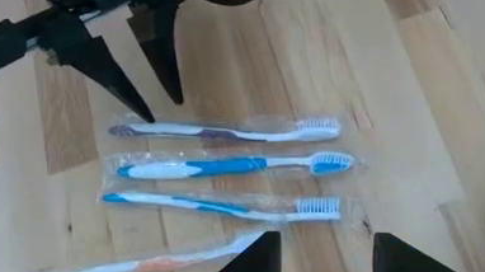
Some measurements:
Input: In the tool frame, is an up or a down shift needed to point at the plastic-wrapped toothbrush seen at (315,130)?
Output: Down.
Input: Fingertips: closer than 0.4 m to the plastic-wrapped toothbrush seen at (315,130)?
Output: Yes.
